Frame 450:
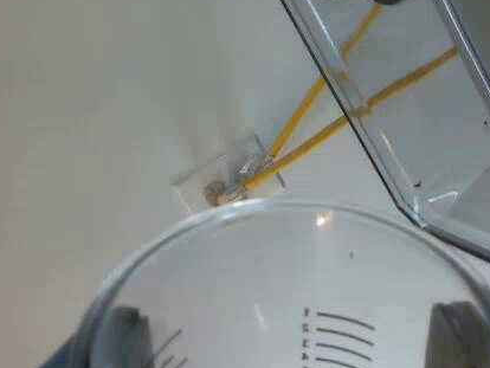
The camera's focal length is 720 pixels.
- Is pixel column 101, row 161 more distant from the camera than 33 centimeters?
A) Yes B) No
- A
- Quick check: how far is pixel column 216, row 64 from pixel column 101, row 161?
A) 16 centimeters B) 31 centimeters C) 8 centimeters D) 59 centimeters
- A
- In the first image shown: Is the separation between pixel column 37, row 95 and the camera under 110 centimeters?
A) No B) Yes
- B
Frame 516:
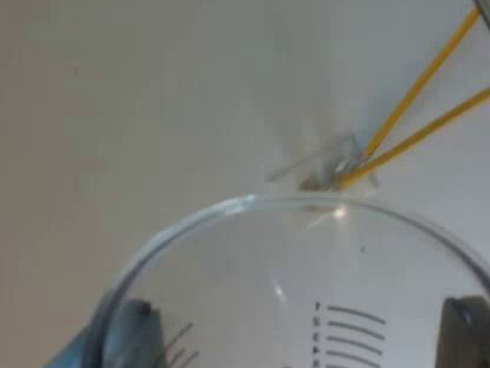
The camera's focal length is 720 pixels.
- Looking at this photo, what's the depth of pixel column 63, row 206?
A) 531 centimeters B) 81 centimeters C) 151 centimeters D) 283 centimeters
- B
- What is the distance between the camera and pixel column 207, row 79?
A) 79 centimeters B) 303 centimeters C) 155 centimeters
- A
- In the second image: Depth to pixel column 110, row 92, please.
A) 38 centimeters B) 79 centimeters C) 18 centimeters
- B
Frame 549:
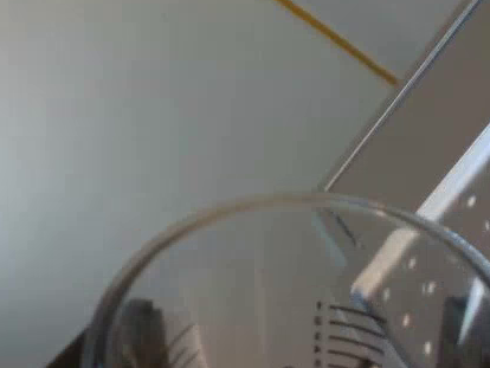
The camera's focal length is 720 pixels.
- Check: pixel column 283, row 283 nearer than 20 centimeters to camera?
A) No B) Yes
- B
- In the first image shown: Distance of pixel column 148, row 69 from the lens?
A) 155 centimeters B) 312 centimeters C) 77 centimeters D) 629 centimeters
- C
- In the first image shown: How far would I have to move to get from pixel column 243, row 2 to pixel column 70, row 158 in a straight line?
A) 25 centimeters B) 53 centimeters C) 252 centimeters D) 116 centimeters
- A
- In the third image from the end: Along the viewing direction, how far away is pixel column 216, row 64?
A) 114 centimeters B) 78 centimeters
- B
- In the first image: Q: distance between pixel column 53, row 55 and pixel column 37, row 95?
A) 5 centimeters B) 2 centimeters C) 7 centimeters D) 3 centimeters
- A
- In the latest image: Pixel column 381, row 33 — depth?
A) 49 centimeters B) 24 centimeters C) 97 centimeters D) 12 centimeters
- C
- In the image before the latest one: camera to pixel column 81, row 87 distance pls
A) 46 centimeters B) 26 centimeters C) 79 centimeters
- C
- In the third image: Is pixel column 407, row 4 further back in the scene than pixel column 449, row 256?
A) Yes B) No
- A
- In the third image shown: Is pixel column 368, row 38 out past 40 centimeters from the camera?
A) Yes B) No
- A
